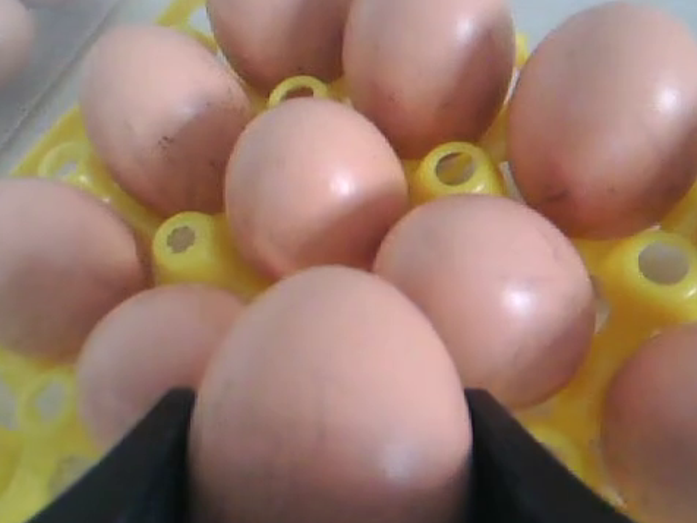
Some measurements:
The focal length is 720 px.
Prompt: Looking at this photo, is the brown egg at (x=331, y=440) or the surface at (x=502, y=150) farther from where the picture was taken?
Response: It would be the surface at (x=502, y=150).

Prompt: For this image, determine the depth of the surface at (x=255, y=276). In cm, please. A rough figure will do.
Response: 17 cm from the camera.

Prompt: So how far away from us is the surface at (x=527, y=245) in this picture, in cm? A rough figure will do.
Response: Around 14 cm.

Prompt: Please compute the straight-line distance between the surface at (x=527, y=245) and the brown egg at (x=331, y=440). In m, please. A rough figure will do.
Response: Straight line: 0.06 m.

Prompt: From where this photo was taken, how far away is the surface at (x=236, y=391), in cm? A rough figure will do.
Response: I'd say 10 cm.

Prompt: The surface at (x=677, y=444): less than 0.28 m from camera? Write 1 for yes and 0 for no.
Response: 1

